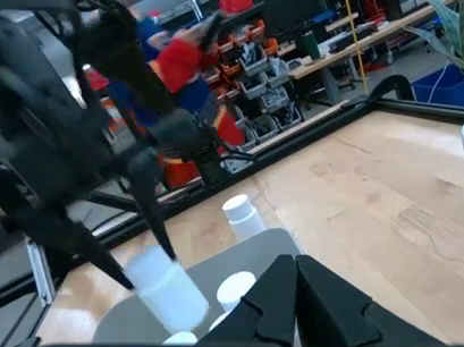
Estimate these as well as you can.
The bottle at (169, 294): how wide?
Roughly 3.9 cm.
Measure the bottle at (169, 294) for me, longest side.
Roughly 7.5 cm.
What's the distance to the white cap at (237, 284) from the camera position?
Roughly 30.1 cm.
